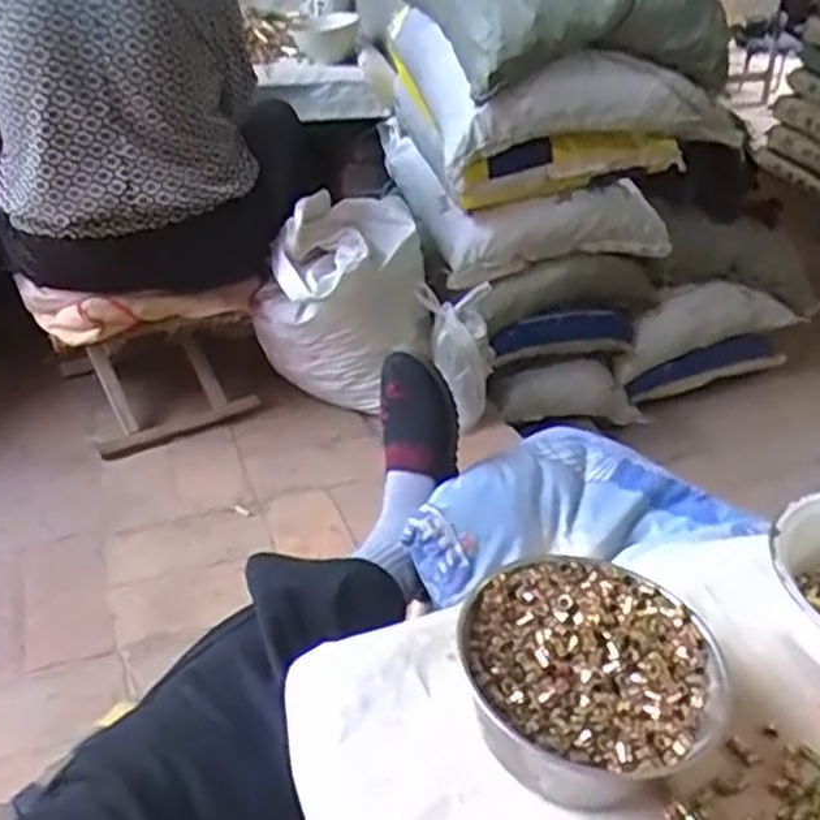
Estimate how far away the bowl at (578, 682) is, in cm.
53.8
